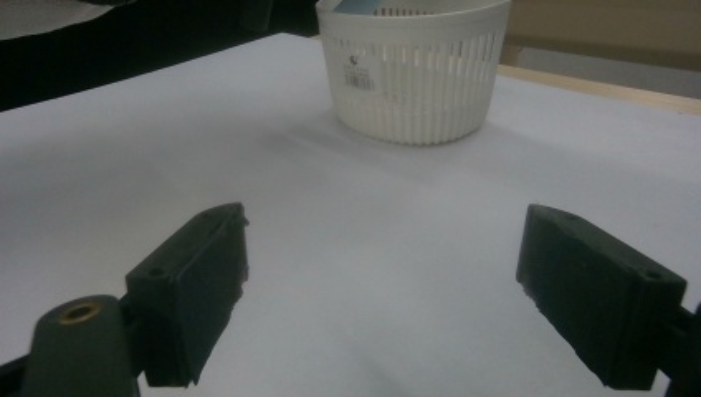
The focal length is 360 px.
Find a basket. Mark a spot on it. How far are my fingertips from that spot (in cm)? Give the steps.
Where the fingertips would meet: at (378, 219), depth ≈ 11.2 cm
Basket: at (414, 70), depth ≈ 26.2 cm
Ahead = object depth − fingertip depth = 26.2 − 11.2 = 15.0 cm
Right of the fingertips ≈ 3.8 cm
Down from the fingertips ≈ -10.0 cm
Distance = √(ahead² + right² + down²) = √(15.0² + 3.8² + (-10.0)²) = 18.4 cm
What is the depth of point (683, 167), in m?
0.252
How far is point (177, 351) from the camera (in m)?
0.065
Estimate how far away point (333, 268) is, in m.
0.206
